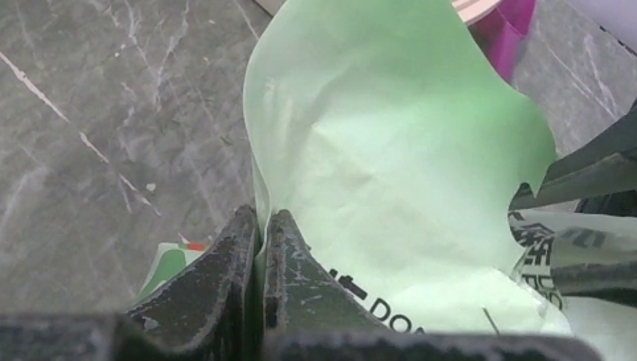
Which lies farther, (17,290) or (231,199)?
(231,199)

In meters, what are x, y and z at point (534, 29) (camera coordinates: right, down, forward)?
(0.253, -0.177, 0.670)

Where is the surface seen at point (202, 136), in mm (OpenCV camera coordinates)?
(-87, -33, 425)

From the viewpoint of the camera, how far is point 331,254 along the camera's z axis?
0.166 meters

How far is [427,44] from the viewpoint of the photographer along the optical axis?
15.8 centimetres

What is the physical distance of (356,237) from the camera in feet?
0.548

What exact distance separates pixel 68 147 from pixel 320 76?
0.291m

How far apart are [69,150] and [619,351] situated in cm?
33.5

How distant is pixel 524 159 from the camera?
185 millimetres

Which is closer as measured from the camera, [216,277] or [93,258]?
[216,277]

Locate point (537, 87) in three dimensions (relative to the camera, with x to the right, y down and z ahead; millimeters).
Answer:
(231, -98, 609)

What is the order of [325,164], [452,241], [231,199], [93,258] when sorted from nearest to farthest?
[325,164]
[452,241]
[93,258]
[231,199]

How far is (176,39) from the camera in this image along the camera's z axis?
0.466 m

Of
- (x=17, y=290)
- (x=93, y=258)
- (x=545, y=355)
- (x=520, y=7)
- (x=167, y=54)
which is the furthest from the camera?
(x=520, y=7)

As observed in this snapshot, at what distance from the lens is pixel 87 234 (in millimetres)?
356

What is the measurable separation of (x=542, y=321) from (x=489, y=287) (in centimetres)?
2.1

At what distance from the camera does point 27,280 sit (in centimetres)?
32.9

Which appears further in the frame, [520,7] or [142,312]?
[520,7]

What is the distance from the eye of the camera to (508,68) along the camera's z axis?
22.04 inches

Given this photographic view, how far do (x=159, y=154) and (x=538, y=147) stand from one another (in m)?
0.286

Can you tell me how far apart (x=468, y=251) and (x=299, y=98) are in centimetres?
7.5

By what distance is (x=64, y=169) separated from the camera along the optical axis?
1.220ft

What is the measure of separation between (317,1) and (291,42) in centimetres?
1.2
